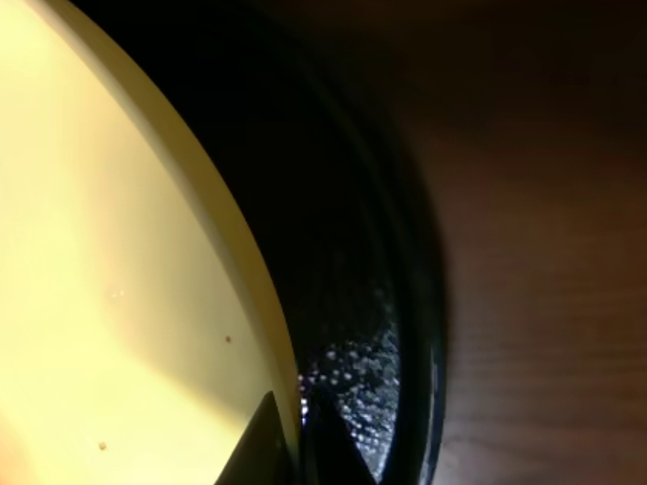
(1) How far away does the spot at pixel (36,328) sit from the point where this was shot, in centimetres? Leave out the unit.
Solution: 13.2
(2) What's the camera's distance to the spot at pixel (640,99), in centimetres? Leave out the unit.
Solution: 18.7
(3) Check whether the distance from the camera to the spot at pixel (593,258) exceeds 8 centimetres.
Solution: Yes
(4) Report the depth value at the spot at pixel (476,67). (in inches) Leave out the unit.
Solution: 7.7
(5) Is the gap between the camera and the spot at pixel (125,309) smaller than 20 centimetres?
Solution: Yes
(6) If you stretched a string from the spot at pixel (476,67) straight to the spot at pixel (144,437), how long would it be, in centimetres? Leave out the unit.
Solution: 17.2
